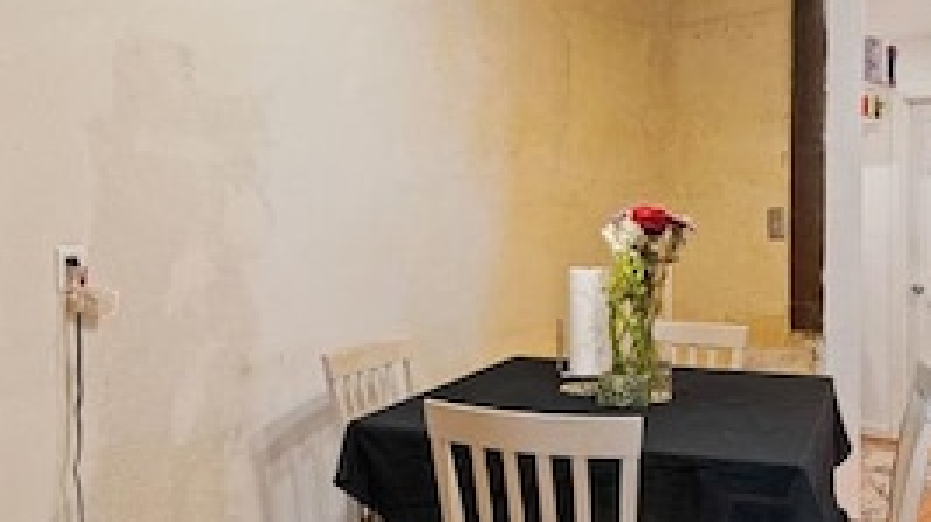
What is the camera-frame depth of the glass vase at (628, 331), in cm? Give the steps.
Opposite edges: (632, 252), (632, 409)
True size parallel to the image plane ≈ 36.7 cm
Size in the image = 409 - 252 = 157 px
Focal length ≈ 960 px
Depth = focal length × true size / size in the image = 960 × 36.7 / 157 = 224.4 cm
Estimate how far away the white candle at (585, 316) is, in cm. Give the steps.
Opposite edges: (588, 266), (588, 379)
True size parallel to the image plane ≈ 27.6 cm
Size in the image = 379 - 266 = 113 px
Depth = focal length × true size / size in the image = 960 × 27.6 / 113 = 234.5 cm
